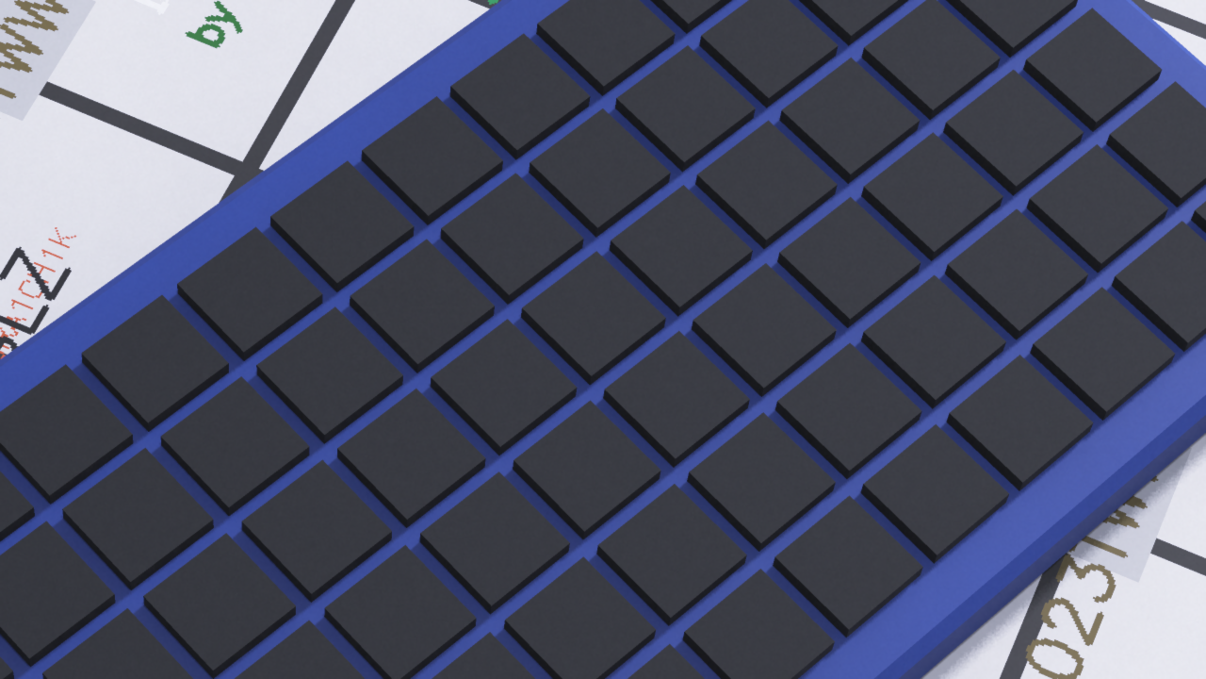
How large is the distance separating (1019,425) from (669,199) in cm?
6.7

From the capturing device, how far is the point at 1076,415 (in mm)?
575

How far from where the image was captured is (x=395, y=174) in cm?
58.7

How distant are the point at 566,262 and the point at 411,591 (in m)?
0.06

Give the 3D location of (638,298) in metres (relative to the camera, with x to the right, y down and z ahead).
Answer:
(0.006, -0.006, 0.580)

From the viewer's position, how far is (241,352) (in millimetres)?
570

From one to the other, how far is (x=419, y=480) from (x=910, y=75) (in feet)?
0.36

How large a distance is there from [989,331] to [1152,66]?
0.06 metres

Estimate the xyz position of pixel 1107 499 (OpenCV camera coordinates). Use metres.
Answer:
(0.078, 0.025, 0.574)

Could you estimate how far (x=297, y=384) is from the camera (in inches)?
22.34

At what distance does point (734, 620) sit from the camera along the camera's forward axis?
1.816ft

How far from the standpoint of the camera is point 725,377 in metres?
0.57

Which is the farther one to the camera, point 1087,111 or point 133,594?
point 1087,111

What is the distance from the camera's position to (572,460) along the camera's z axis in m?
0.56

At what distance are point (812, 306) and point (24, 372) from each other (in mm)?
124

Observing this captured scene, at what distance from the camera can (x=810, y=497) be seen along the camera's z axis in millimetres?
565

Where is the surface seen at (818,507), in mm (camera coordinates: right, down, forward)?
(33, 26, 567)

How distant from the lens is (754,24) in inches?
23.90

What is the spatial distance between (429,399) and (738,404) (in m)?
0.05

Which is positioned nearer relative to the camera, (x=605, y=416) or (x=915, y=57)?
(x=605, y=416)
